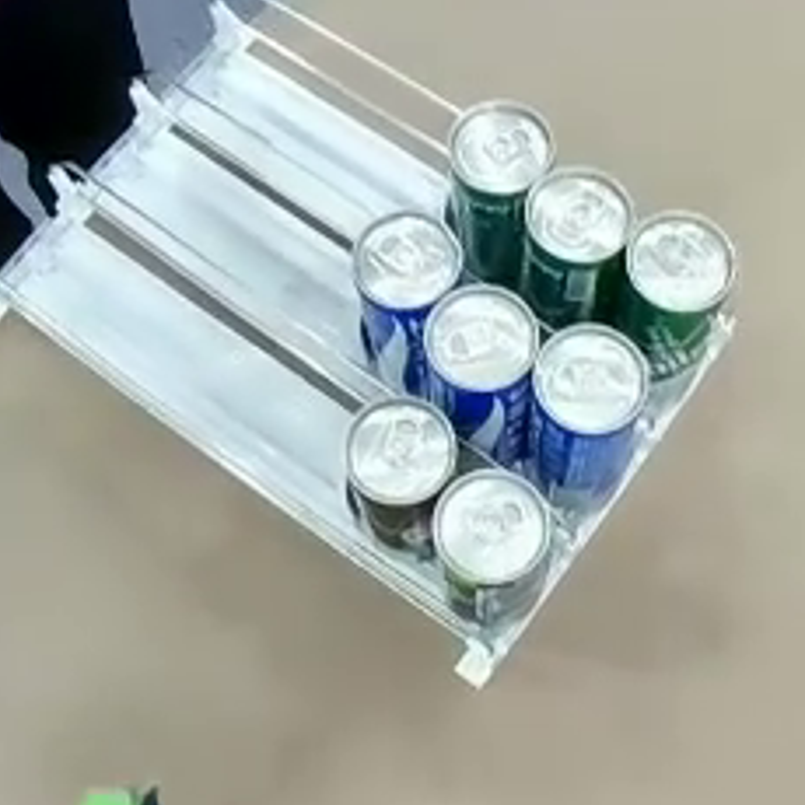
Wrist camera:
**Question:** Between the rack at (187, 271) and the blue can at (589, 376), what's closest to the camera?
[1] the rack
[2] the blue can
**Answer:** 2

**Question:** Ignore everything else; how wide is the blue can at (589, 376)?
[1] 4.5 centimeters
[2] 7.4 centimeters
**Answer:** 1

